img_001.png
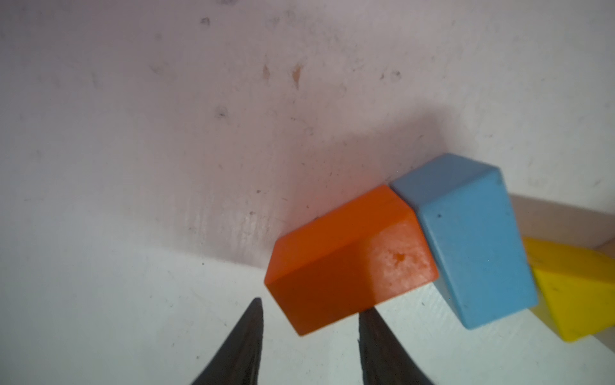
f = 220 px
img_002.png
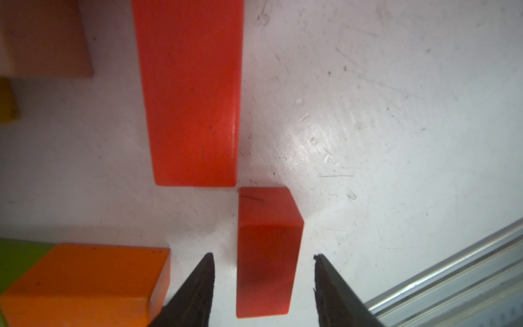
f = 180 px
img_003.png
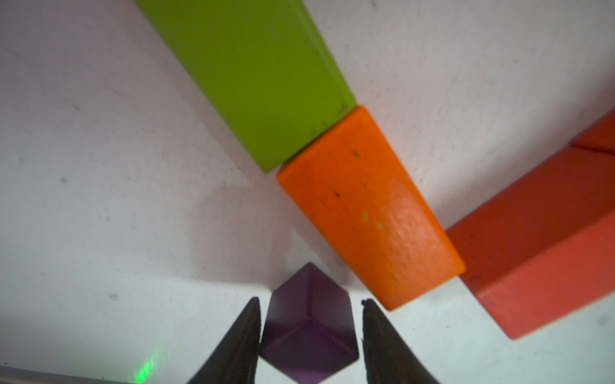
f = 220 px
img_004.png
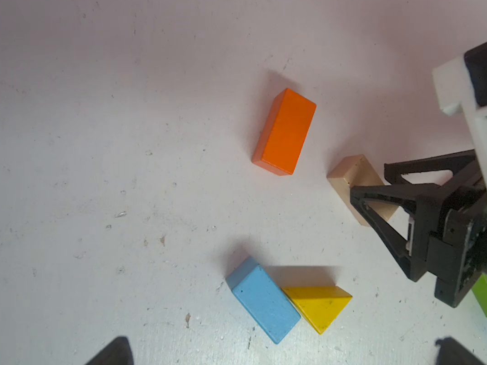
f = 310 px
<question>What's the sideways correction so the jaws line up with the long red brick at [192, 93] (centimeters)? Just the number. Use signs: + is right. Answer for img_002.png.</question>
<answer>-2.2</answer>
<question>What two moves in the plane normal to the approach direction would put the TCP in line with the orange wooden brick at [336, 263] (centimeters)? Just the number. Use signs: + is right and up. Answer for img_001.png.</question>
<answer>[1.0, 3.1]</answer>
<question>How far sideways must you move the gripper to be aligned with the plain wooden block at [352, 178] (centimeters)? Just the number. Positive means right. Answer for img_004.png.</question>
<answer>6.3</answer>
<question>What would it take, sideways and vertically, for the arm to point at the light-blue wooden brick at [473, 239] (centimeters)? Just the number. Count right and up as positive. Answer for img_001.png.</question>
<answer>[5.7, 3.9]</answer>
